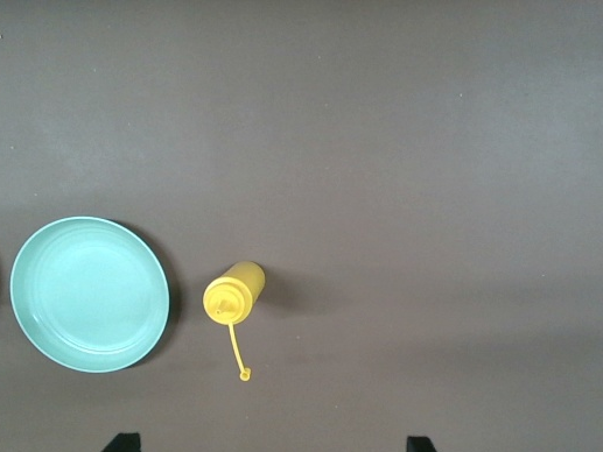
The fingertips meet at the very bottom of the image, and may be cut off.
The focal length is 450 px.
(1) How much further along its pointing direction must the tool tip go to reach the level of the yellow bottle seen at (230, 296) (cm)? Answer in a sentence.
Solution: The yellow bottle seen at (230, 296) lies ahead of the gripper tips, along the gripper axis, by 26.3cm.
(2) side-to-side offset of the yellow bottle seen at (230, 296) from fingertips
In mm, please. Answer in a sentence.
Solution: To line the gripper up with the yellow bottle seen at (230, 296), it needs to move 59mm to the left.
